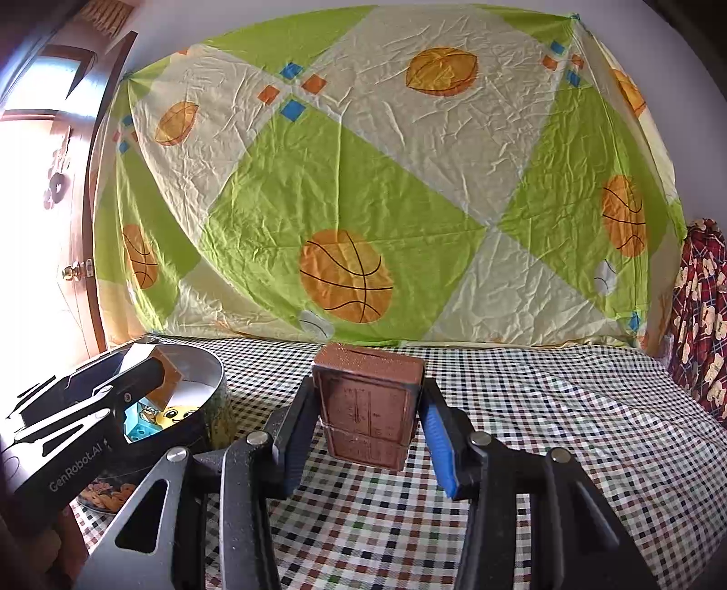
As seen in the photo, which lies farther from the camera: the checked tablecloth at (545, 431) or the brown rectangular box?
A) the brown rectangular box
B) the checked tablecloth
B
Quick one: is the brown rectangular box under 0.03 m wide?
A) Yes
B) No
B
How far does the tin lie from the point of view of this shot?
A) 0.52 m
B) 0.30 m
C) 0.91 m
B
